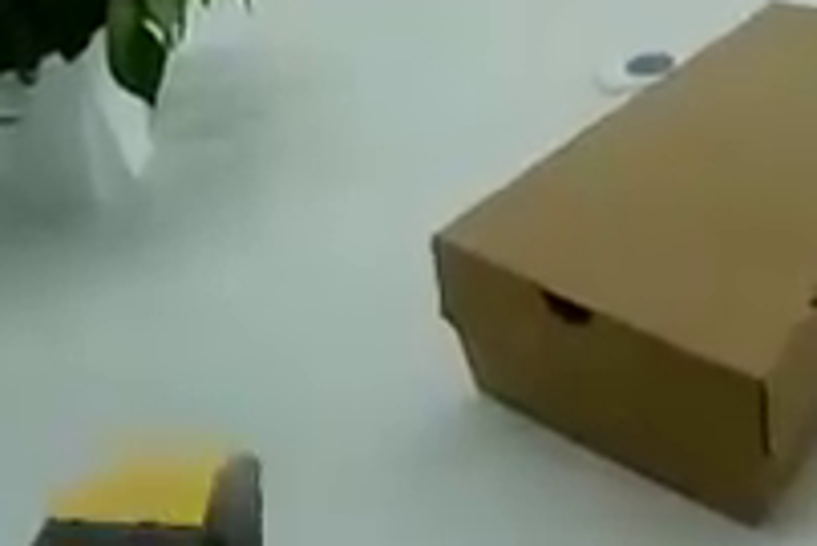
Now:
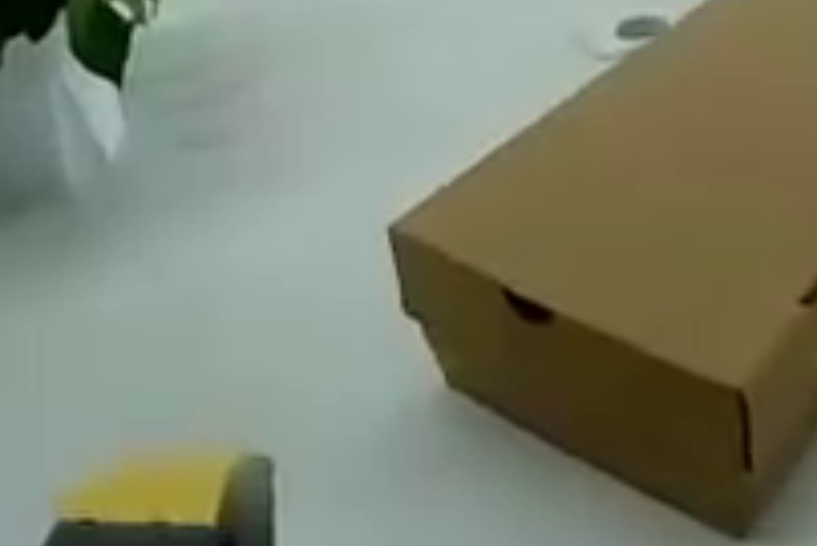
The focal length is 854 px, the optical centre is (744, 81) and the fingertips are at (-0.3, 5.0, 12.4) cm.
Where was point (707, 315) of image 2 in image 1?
[728, 313]
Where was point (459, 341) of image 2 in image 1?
[492, 346]
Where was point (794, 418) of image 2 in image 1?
[807, 414]
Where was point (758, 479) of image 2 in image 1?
[777, 465]
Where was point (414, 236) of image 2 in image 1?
[456, 244]
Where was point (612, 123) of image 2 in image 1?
[634, 148]
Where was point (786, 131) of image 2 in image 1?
[796, 156]
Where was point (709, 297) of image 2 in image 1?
[730, 297]
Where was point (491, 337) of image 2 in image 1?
[526, 341]
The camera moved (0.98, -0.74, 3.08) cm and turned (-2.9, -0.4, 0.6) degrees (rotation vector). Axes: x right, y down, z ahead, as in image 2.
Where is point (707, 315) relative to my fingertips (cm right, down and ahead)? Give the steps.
In image 1: (728, 313)
Lens distortion: small
Without the rotation = (728, 313) rotated by (2.9, 0.4, -0.6) degrees = (736, 267)
Disparity in y = 267 - 315 = -48 px
Pixels from centre = 267 - 81 = 186 px
Depth = (focal length · move down - pixels from centre · move ahead) / disparity = (854 · (-0.74) - 186 · 3.08) / (-48) = (-631.96 - 572.88) / (-48) = -1204.84 / (-48) = 25.1 cm
Right of the camera ≈ -1.1 cm
Down from the camera ≈ 7.0 cm
From the fingertips = (right, down, depth) - fingertips = (-1.1, 7.0, 25.1) - (-0.3, 5.0, 12.4) = (-0.8, 2.0, 12.7) cm
Between the fingers? no
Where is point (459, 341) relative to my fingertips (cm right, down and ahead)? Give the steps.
In image 1: (492, 346)
Lens distortion: too large to triangulate
Depth ≈ 30.9 cm
Right of the camera ≈ -11.1 cm
Down from the camera ≈ 10.1 cm
From the fingertips = (right, down, depth) - fingertips = (-11.1, 10.1, 30.9) - (-0.3, 5.0, 12.4) = (-10.8, 5.1, 18.5) cm
Between the fingers? no
